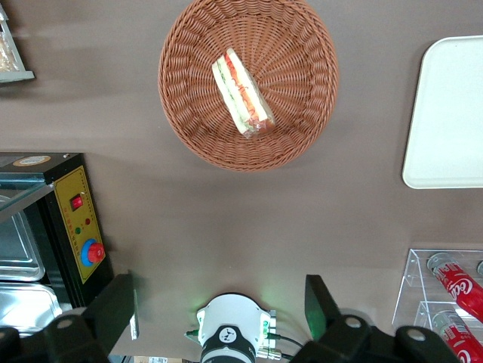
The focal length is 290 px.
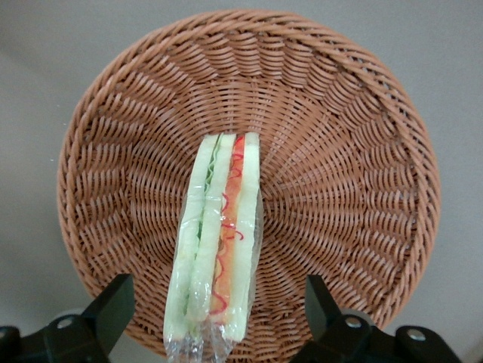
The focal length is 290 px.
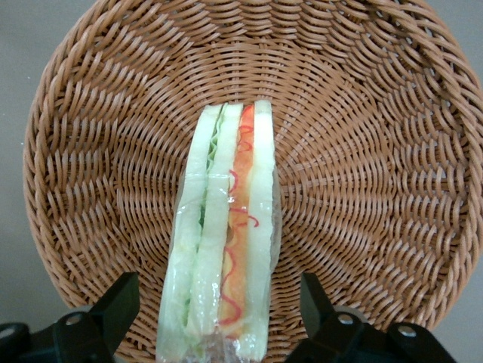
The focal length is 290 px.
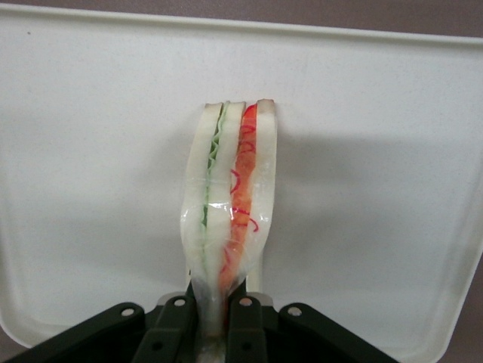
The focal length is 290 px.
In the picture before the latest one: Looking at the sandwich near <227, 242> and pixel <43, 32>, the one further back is pixel <43, 32>.
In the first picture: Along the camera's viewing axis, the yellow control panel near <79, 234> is 59.3 centimeters out.
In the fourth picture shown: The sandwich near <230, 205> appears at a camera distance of 14.1 centimeters.
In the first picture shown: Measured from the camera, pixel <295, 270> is 68.6 centimeters away.
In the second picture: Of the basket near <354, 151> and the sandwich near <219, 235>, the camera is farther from the basket.
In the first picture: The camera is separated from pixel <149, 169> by 61.1 centimeters.
